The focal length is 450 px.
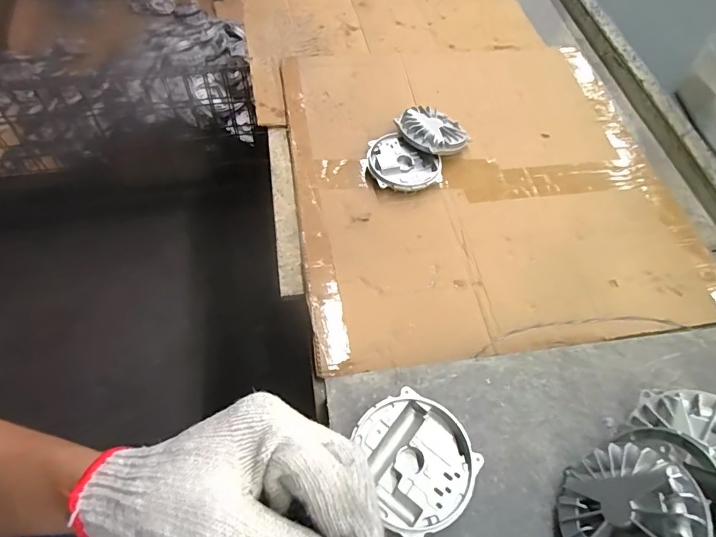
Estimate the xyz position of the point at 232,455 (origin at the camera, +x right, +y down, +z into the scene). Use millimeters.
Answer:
(-62, 92, 222)

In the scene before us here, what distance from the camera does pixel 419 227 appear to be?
0.632 meters

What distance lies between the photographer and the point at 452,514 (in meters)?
0.374

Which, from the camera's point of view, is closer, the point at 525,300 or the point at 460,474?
the point at 460,474

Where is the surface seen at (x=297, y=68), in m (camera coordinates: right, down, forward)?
(-0.107, -0.353, 0.792)

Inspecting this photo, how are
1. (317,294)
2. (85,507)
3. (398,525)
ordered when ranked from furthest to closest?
(317,294) → (398,525) → (85,507)

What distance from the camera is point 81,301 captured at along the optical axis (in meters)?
1.463

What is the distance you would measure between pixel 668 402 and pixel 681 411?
0.012m

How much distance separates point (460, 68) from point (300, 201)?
43.3cm

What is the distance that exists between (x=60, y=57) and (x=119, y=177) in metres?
0.637

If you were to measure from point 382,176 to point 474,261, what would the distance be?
0.600 feet

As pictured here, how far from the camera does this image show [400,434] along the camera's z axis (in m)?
0.417

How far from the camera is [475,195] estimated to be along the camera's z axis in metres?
0.679

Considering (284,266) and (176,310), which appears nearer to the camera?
(284,266)

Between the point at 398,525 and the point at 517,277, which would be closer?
the point at 398,525

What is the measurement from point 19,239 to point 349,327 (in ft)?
4.442

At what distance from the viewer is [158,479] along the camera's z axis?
21.7cm

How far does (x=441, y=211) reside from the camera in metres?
0.652

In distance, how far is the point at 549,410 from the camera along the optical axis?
1.452 feet

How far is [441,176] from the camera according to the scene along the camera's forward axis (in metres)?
0.667

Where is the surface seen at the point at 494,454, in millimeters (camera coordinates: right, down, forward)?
(127, 173, 418)

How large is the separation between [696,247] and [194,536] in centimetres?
74.5

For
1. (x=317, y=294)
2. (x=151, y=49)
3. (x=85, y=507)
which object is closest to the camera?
(x=85, y=507)
